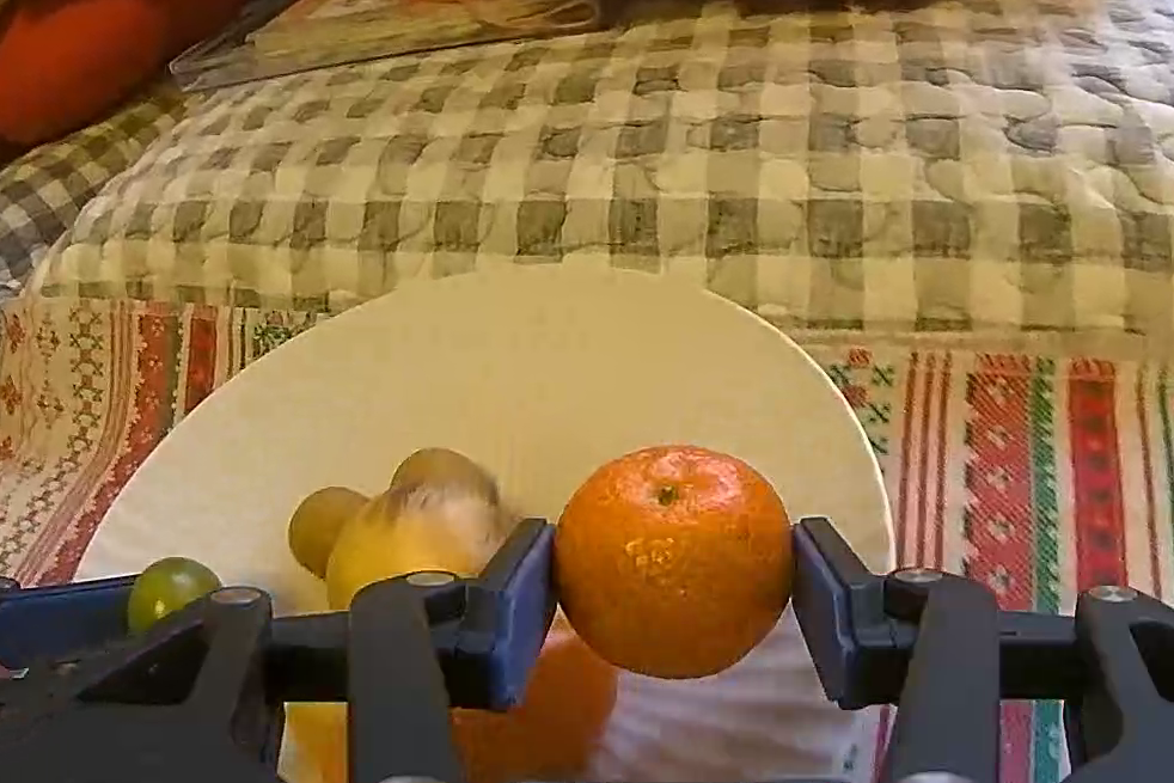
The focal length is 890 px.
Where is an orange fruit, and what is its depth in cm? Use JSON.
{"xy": [676, 542], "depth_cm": 12.4}
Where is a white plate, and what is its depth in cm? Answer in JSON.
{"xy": [556, 368], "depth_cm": 25.4}
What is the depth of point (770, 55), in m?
0.312
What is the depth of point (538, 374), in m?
0.255
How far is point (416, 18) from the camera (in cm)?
41.8
